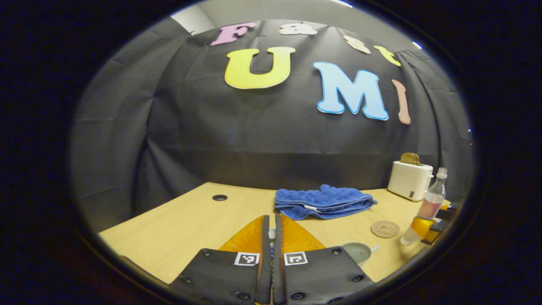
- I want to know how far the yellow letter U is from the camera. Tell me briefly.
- Depth: 0.511 m.
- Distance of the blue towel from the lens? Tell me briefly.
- Close to 0.383 m.
